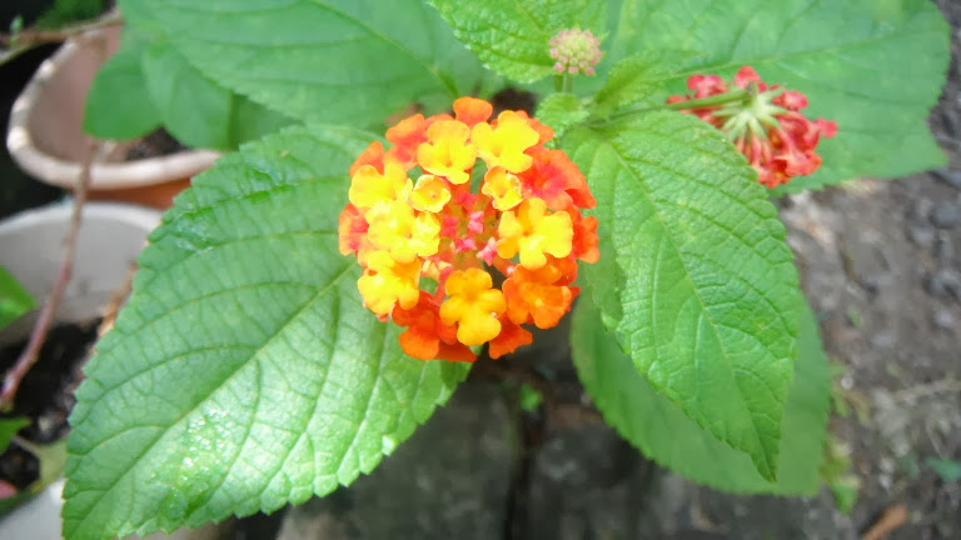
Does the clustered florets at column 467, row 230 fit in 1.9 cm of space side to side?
Nope.
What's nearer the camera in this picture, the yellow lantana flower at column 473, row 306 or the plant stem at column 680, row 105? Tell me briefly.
The yellow lantana flower sits closer.
